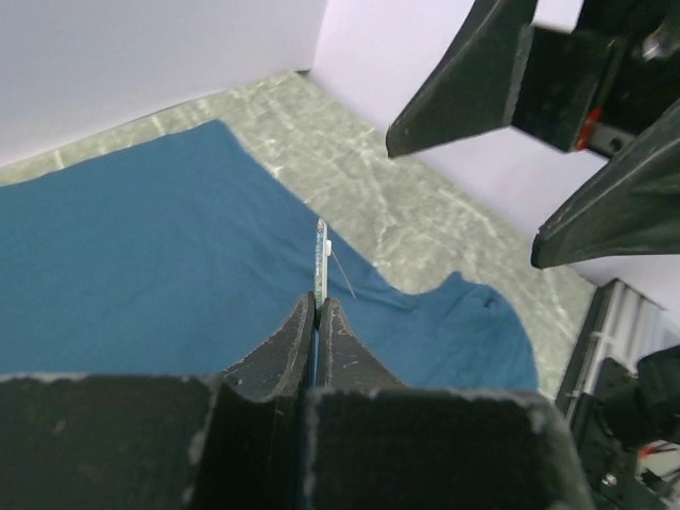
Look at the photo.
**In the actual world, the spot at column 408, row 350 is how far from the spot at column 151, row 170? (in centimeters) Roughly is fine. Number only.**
42

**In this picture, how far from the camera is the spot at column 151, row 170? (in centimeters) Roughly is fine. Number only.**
57

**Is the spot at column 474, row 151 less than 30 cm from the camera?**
No.

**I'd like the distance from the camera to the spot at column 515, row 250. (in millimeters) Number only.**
699

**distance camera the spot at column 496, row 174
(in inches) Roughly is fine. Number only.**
30

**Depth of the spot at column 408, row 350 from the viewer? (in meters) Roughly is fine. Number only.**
0.51

